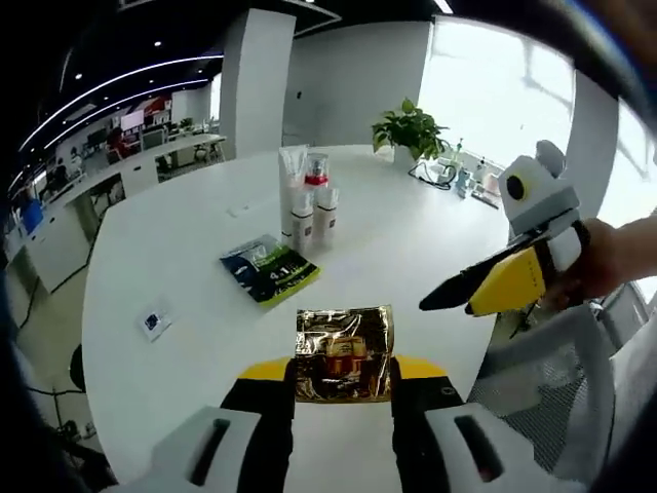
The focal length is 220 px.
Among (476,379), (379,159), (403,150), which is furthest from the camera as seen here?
(379,159)

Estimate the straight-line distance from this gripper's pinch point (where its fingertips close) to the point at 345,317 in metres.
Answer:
0.017

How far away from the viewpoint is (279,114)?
2.323 metres

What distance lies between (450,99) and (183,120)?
5212 millimetres

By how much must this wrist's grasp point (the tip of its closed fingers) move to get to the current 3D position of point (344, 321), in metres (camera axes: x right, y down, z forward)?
(0.006, -0.012, 0.006)

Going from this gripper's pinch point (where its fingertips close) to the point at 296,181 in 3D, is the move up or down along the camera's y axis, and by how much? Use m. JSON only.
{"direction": "up", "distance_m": 0.174}

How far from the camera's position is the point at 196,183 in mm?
645

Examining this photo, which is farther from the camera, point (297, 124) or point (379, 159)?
point (297, 124)

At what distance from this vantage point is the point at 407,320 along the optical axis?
29.9 cm

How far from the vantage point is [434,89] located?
168.9 cm

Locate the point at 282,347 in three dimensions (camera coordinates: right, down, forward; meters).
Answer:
(-0.070, 0.109, 0.247)

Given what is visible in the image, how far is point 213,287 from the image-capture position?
304 mm

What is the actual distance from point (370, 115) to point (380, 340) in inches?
114.61

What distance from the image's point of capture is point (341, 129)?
8.673 ft

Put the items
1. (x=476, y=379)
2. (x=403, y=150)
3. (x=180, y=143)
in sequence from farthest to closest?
(x=180, y=143)
(x=403, y=150)
(x=476, y=379)

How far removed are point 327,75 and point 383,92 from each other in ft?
3.100

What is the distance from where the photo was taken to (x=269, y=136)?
2422mm

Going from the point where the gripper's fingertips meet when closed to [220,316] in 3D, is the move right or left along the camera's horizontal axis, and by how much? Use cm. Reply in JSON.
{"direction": "left", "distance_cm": 16.5}

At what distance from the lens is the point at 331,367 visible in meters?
0.116

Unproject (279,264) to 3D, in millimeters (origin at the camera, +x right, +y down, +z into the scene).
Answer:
(-100, 8, 355)

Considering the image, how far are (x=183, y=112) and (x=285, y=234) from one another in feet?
19.017

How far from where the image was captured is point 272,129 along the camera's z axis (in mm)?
2399

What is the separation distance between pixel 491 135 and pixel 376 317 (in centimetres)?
247.6

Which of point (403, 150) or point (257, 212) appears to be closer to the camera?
point (257, 212)

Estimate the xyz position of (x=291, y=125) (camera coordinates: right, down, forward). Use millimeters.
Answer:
(-811, -2254, 3086)

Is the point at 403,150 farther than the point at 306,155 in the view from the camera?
Yes

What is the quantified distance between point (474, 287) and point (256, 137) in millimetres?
2912
